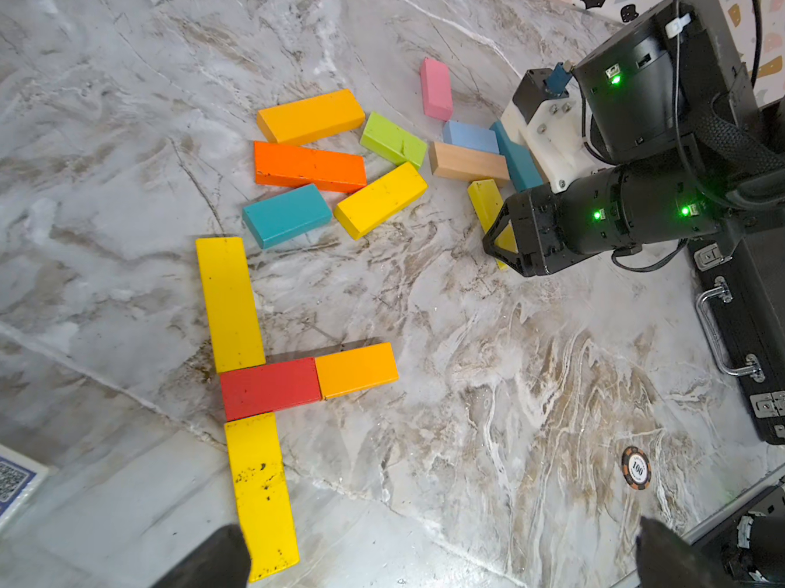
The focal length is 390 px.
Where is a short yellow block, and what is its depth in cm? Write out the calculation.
Position in the image: (309, 120)
Endpoints: (262, 132), (360, 107)
Size in pixels = √((360 - 262)² + (132 - 107)²) = 101 px
Actual size ≈ 9.2 cm
Depth = focal length · actual size / size in pixels = 390 · 9.2 / 101 = 35.5 cm
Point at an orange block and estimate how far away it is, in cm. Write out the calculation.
Position in the image: (290, 166)
Endpoints: (255, 162), (365, 173)
Size in pixels = √((365 - 255)² + (173 - 162)²) = 111 px
Actual size ≈ 8.8 cm
Depth = focal length · actual size / size in pixels = 390 · 8.8 / 111 = 30.9 cm
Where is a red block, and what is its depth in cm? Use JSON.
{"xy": [270, 387], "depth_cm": 26.5}
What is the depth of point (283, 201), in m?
0.306
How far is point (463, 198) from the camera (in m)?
0.409
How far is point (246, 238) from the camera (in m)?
0.300
